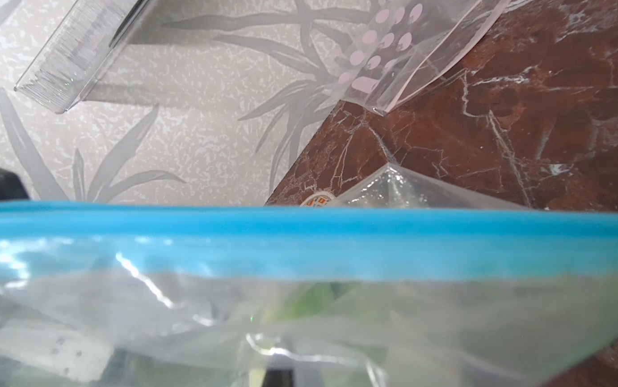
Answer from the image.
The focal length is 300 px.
<question>please estimate depth for the surface at (546, 31)</question>
<answer>12.4in</answer>
<question>distance camera the surface at (583, 39)</question>
<answer>11.2in</answer>
<question>Compare the surface at (303, 361) with the surface at (423, 77): which one is closer to the camera?</question>
<answer>The surface at (303, 361)</answer>
